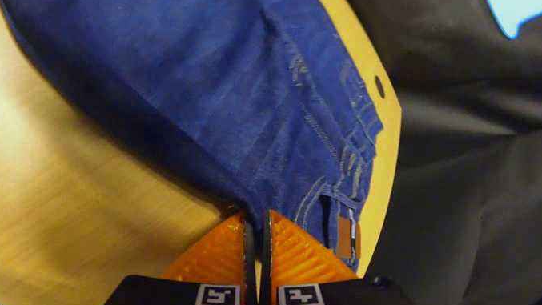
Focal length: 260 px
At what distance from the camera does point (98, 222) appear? 9.1 centimeters
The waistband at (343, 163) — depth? 25.6 centimeters
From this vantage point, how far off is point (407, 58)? 54.5 centimeters
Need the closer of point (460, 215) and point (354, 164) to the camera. point (354, 164)
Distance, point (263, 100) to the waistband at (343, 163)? 12.5 centimeters
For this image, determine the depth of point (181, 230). 12.3 centimeters
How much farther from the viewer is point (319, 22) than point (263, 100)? 10.8 centimeters
